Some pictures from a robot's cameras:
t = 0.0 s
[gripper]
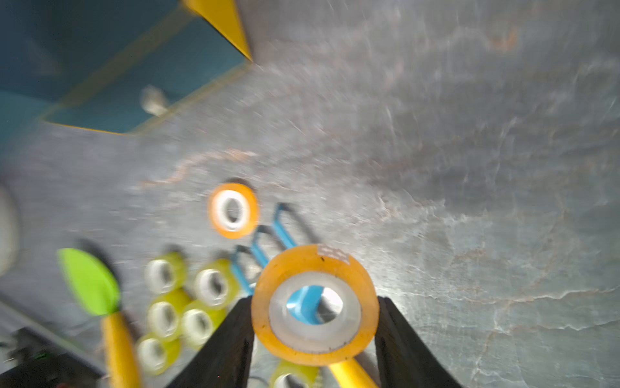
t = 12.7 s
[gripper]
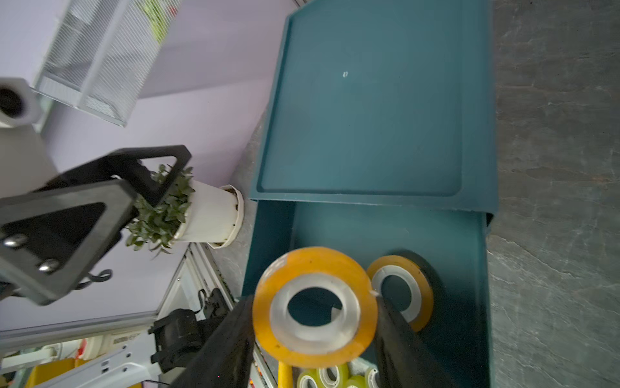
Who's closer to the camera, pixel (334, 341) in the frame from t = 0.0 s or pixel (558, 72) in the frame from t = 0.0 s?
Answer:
Comparing pixel (334, 341) in the frame from t = 0.0 s and pixel (558, 72) in the frame from t = 0.0 s, the smaller distance from the camera belongs to pixel (334, 341) in the frame from t = 0.0 s.
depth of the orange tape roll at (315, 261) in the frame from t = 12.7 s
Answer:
The orange tape roll at (315, 261) in the frame from t = 12.7 s sits 8.3 centimetres from the camera.
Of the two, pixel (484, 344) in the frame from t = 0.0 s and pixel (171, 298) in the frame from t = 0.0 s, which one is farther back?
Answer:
Between pixel (484, 344) in the frame from t = 0.0 s and pixel (171, 298) in the frame from t = 0.0 s, the one lying at greater depth is pixel (171, 298) in the frame from t = 0.0 s.
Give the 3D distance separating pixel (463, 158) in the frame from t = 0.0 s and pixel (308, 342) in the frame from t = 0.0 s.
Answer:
In the real scene, pixel (463, 158) in the frame from t = 0.0 s and pixel (308, 342) in the frame from t = 0.0 s are separated by 16.4 centimetres, point to point.
